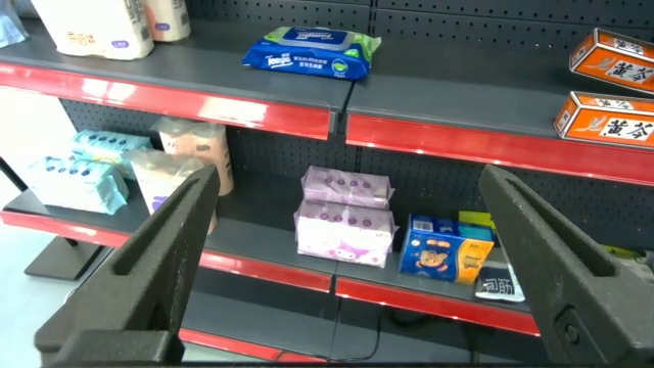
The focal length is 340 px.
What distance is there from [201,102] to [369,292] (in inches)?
18.50

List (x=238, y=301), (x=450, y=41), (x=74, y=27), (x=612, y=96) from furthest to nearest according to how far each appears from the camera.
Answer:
(x=238, y=301) → (x=450, y=41) → (x=74, y=27) → (x=612, y=96)

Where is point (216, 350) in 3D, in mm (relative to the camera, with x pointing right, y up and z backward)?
(-328, -484, -1017)

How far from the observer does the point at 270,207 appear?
826mm

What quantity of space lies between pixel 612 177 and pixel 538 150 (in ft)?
0.314

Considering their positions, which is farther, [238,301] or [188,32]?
[238,301]

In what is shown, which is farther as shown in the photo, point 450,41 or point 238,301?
point 238,301

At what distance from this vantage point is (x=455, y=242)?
62.3cm

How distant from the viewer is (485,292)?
0.650m

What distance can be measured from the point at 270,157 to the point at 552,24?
64.9 cm

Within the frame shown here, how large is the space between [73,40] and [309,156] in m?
0.510

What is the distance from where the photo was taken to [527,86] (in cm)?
50.5

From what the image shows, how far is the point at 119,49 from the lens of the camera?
0.508 meters

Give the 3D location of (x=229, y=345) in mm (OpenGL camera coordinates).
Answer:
(-259, -421, -915)

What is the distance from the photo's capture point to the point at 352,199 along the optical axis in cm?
73.5

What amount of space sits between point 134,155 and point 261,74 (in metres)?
0.335

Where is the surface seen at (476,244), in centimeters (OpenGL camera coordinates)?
(27.8, -10.1, -61.7)

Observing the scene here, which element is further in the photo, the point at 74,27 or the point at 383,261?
the point at 383,261

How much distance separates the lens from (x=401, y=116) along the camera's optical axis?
0.425m

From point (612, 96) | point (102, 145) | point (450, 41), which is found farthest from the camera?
point (102, 145)

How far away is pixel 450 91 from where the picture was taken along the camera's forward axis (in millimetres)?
482

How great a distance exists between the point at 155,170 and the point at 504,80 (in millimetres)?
634

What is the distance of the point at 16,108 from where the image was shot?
94.9cm
